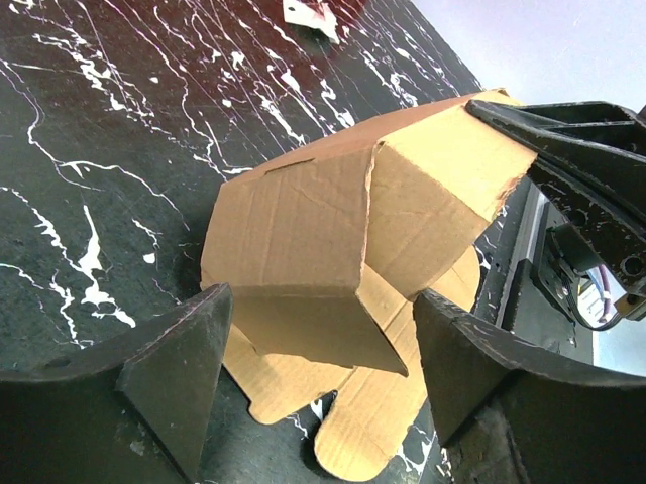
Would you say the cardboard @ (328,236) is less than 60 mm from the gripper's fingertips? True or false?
True.
